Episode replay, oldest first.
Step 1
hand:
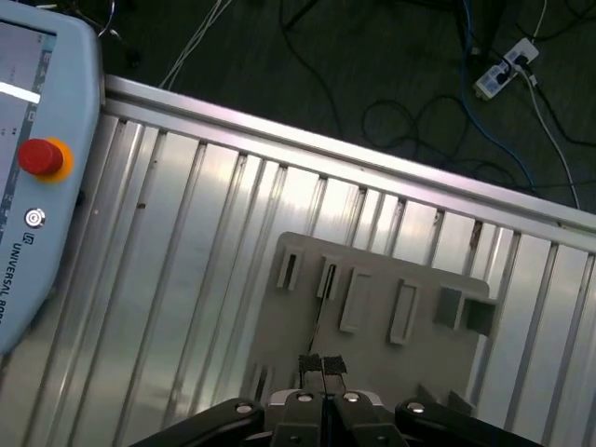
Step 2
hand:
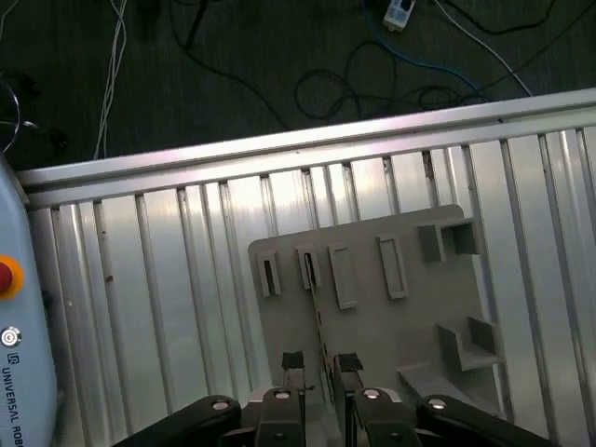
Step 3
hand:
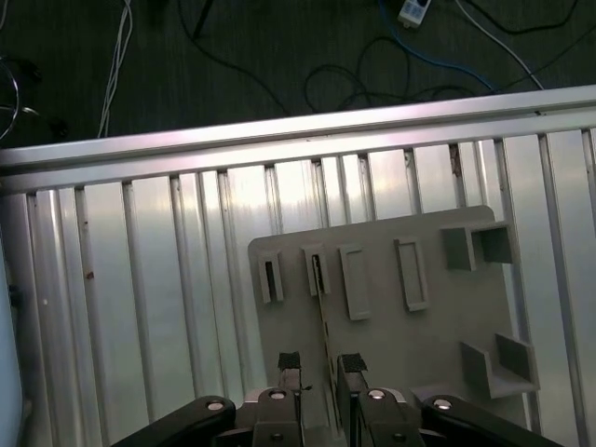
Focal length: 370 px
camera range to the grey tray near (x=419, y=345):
11.9 inches
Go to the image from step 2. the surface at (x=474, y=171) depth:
14.2 inches
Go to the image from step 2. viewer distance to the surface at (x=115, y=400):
13.4 inches
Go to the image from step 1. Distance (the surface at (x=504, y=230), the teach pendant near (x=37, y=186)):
16.8 inches
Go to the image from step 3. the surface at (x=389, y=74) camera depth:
45.8 inches
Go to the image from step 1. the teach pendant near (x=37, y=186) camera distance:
12.0 inches
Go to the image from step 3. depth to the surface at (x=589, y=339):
12.3 inches
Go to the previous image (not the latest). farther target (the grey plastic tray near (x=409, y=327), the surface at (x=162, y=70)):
The surface at (x=162, y=70)
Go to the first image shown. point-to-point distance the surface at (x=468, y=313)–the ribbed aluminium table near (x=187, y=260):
10.7 inches
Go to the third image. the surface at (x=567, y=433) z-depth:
12.2 inches
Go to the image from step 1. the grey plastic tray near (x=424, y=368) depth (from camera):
13.6 inches
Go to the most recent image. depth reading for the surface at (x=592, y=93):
12.6 inches
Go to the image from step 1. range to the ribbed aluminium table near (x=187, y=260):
13.7 inches
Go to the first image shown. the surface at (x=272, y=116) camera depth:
46.8 inches
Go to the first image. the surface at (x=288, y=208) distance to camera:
14.0 inches
